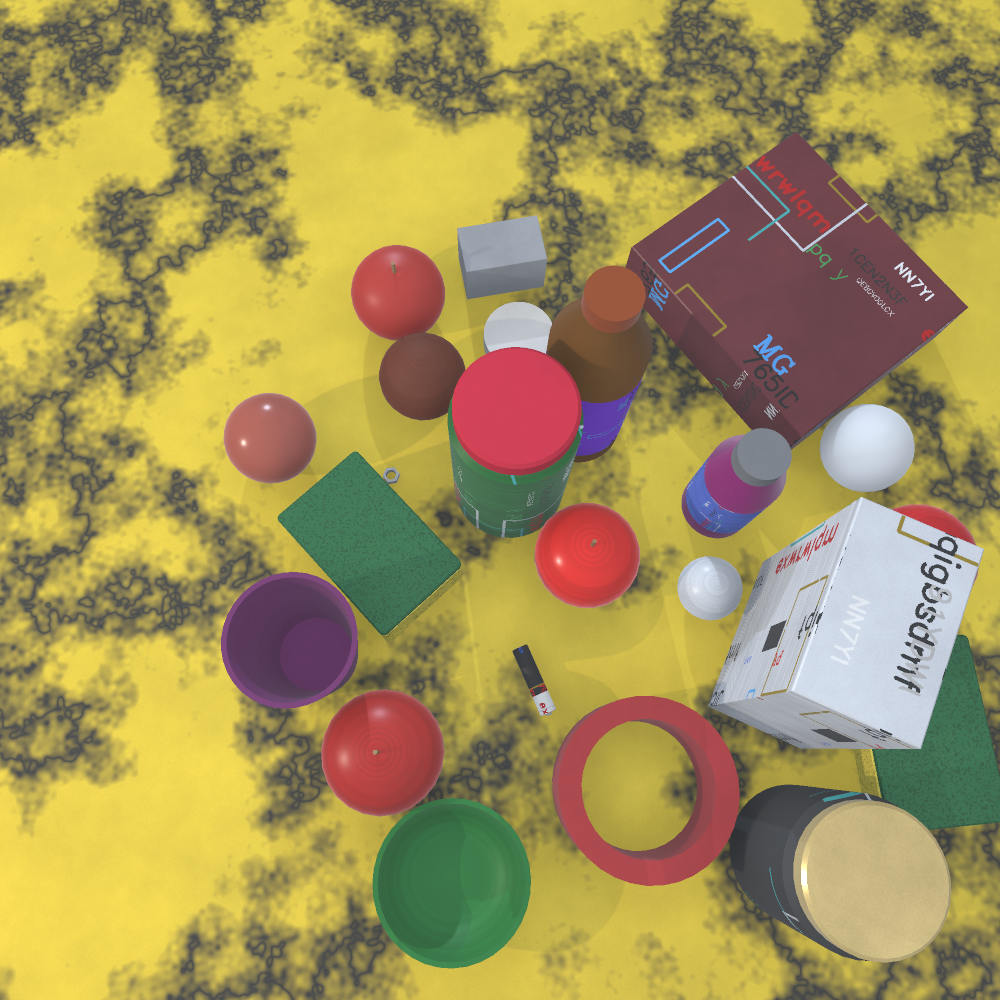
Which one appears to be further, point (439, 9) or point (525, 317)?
point (439, 9)

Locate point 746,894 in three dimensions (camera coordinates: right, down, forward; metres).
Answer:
(0.145, 0.232, 0.536)

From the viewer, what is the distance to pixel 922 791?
528mm

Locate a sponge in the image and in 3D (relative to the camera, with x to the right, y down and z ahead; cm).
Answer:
(372,545), at (-7.7, 2.8, 55.4)

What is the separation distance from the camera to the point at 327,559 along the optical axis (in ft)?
1.807

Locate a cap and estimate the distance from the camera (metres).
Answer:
(517, 327), 0.620 metres

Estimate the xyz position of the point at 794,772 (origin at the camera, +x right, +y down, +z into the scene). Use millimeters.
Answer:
(182, 168, 563)

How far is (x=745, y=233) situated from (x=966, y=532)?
0.236 m

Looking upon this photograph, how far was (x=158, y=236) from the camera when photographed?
2.136ft

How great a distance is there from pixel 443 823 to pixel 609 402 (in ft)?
0.875

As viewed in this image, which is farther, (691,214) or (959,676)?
(691,214)

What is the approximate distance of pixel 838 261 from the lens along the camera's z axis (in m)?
0.601

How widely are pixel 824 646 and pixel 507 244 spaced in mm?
338

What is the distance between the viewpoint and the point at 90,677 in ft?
1.869

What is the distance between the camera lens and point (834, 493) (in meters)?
0.610

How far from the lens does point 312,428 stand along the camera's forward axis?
57.8 cm

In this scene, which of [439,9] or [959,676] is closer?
[959,676]

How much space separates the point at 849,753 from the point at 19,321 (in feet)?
2.037

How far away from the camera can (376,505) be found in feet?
1.838
